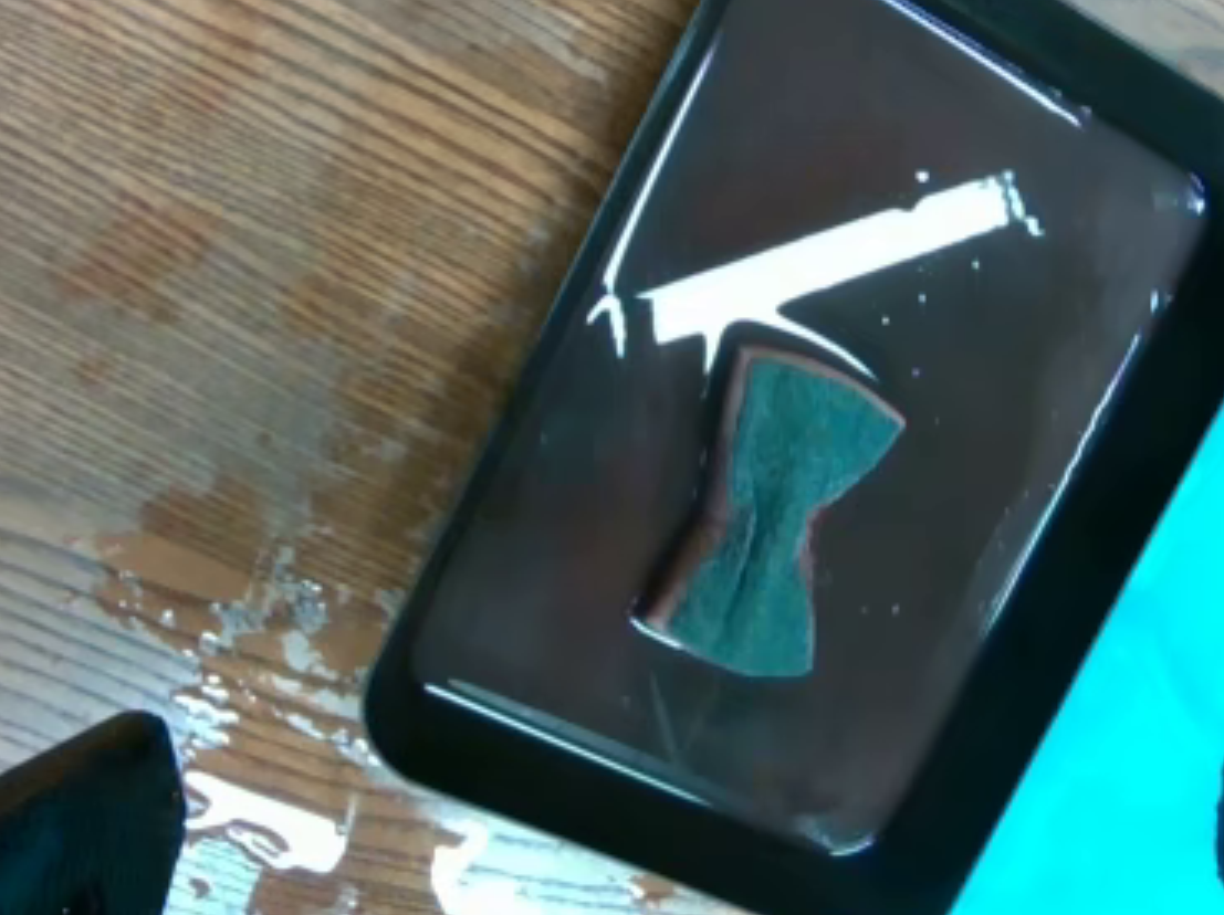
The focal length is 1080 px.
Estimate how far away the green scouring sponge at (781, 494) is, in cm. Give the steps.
Real size ≈ 9.4 cm
Opposite edges: (715, 660), (831, 371)
Apparent size = √((831 - 715)² + (660 - 371)²) = 311 px
Distance from the camera = focal length × real size / apparent size = 1080 × 9.4 / 311 = 32.6 cm
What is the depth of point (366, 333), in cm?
31.4
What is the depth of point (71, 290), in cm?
30.0
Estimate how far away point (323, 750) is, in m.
0.329
